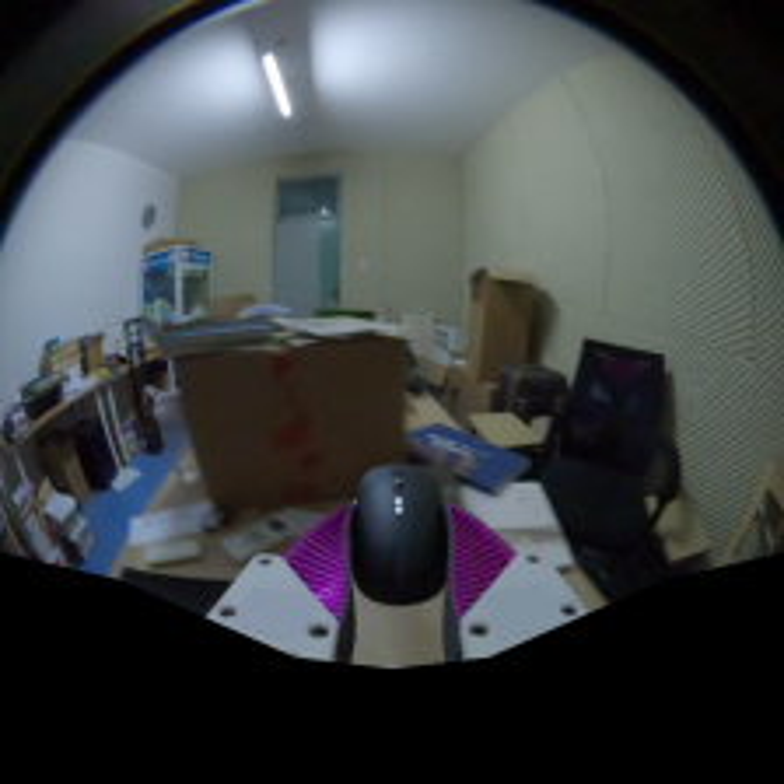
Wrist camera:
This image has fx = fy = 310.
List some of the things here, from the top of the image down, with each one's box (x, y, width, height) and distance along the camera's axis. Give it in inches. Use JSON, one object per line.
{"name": "large cardboard box", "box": [469, 270, 67, 112], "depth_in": 77.3}
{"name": "white paper", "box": [273, 318, 126, 18], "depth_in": 21.3}
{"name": "large cardboard box", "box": [178, 336, 228, 175], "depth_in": 19.1}
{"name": "black office chair", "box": [539, 340, 140, 258], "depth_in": 41.2}
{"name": "large cardboard box", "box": [441, 364, 56, 66], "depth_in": 98.2}
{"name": "blue book", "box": [410, 424, 122, 70], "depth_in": 24.4}
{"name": "white paper", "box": [458, 483, 102, 49], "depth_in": 20.2}
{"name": "white paper", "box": [130, 500, 84, 46], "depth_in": 17.5}

